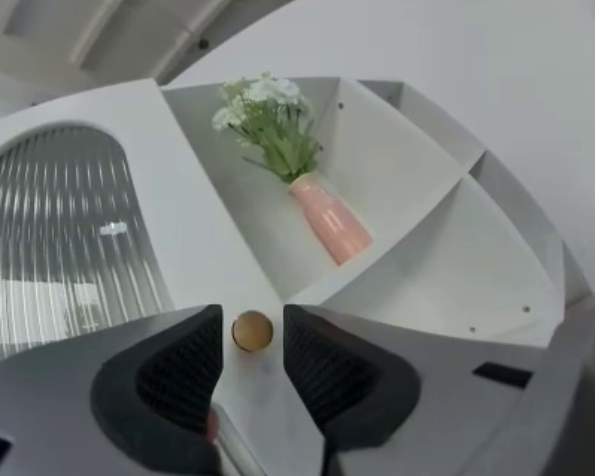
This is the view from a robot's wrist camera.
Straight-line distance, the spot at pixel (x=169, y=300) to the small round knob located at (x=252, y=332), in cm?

5.3 cm

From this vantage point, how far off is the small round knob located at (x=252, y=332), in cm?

11.1 cm

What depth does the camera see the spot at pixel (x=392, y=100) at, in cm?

59.3 cm

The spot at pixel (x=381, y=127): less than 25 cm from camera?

no

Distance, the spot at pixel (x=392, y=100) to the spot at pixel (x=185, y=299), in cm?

74.0 cm

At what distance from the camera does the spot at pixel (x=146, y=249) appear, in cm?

12.6 cm

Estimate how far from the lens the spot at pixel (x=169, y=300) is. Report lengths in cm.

11.8 cm

